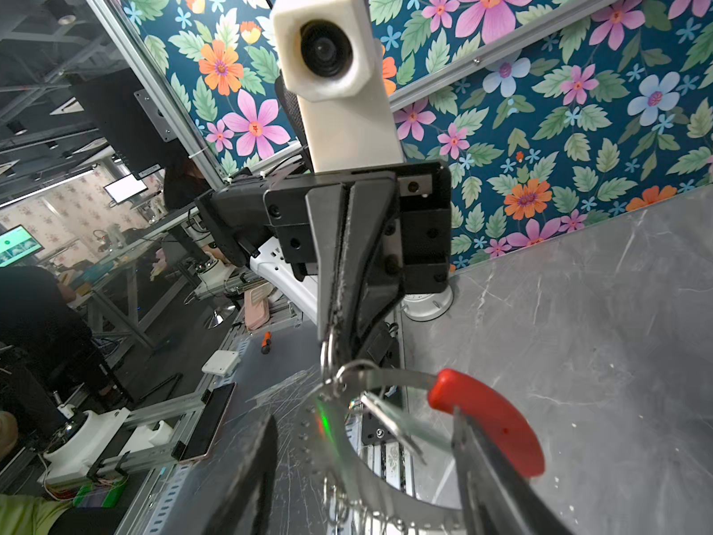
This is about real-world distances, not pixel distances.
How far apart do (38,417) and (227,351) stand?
40.9cm

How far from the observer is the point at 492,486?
0.065 metres

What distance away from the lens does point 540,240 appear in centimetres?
73.8

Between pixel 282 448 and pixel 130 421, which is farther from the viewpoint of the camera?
pixel 130 421

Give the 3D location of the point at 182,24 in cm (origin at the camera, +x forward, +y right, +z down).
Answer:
(56.4, -33.0, -43.2)

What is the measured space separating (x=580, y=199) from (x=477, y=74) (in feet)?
1.208

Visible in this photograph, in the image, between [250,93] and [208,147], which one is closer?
[250,93]

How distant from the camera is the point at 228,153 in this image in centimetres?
68.2

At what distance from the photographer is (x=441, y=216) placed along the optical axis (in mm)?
165

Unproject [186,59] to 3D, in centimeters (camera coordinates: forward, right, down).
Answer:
(59.3, -33.6, -38.8)

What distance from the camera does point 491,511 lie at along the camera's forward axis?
0.068 m

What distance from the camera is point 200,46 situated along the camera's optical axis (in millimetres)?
580

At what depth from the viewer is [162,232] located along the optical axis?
2.724 ft

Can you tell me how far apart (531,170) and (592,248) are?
7.87 inches

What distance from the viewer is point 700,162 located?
24.24 inches

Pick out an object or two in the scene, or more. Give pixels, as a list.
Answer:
- pale mint tag (420,431)
- red sleeve (489,417)

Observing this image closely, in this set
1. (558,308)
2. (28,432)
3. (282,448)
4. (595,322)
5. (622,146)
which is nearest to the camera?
(595,322)

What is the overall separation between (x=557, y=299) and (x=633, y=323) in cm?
11.0
